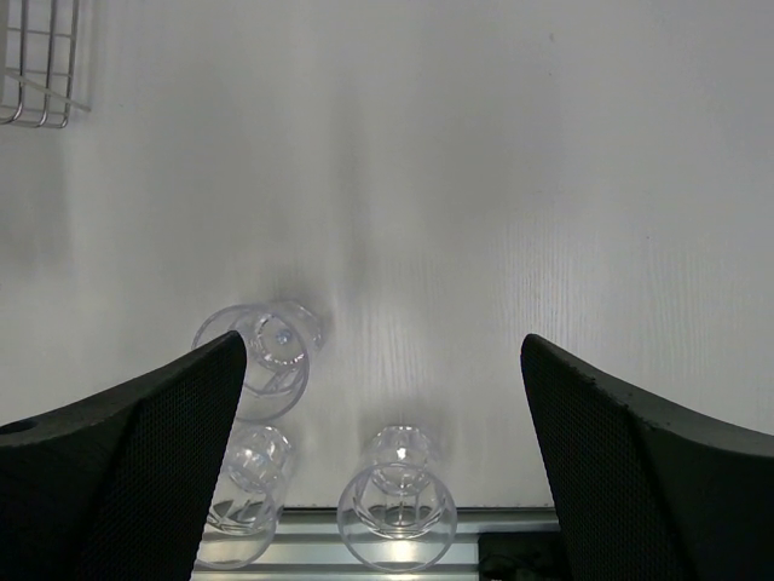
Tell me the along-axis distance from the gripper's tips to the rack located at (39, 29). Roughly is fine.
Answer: 34 centimetres.
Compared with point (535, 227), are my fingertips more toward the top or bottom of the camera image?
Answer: Bottom.
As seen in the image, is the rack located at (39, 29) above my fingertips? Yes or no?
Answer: Yes.
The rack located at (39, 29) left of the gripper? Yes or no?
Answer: Yes.
